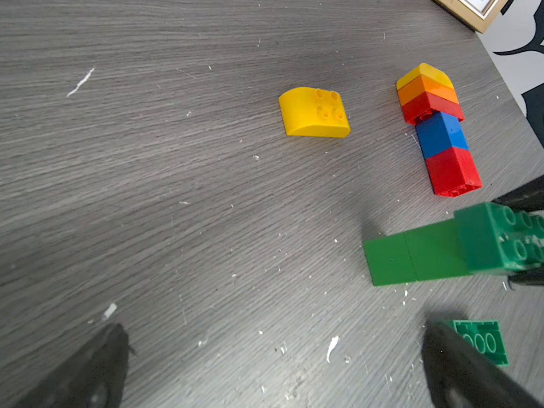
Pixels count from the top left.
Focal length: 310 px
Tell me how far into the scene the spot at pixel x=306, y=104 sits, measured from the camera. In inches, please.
The depth is 9.1 inches.
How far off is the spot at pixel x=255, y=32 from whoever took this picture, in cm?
Approximately 25.2 centimetres.
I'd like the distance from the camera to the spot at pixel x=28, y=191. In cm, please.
The depth is 14.3 centimetres.
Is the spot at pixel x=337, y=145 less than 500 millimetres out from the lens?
yep
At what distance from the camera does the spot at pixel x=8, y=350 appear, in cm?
12.8 centimetres from the camera.
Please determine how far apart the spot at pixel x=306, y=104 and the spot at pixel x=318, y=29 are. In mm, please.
approx 121 millimetres
